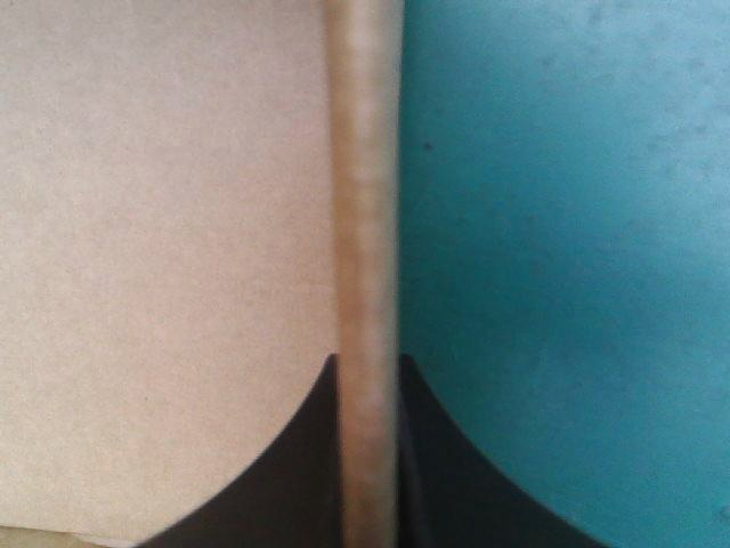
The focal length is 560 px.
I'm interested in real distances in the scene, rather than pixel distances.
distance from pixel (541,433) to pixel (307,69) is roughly 11.3 cm
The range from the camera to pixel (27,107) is 15.4 cm.
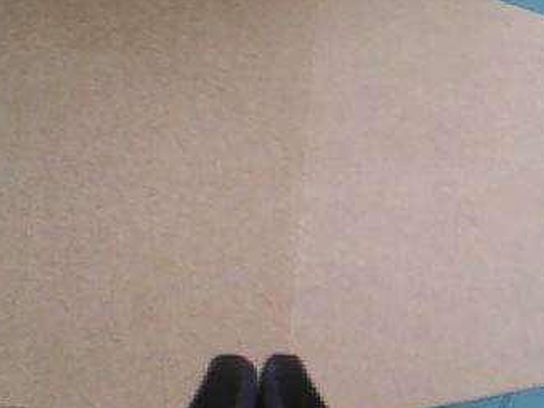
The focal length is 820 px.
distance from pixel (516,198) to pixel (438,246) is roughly 3.1 cm
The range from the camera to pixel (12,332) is 28.3 cm.
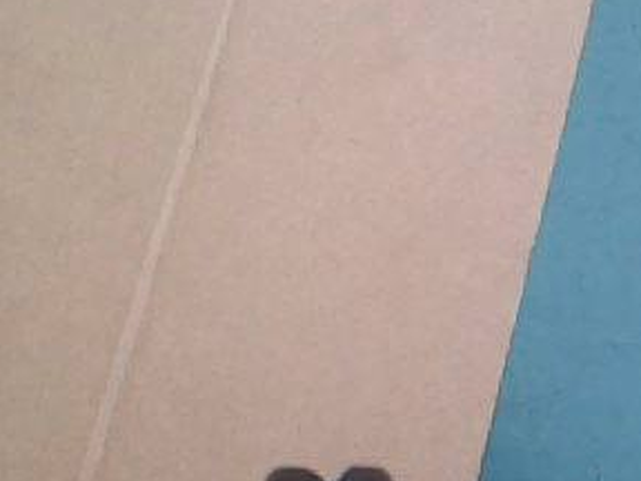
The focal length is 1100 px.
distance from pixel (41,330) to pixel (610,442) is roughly 15.1 cm
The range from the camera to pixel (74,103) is 30.8 cm.
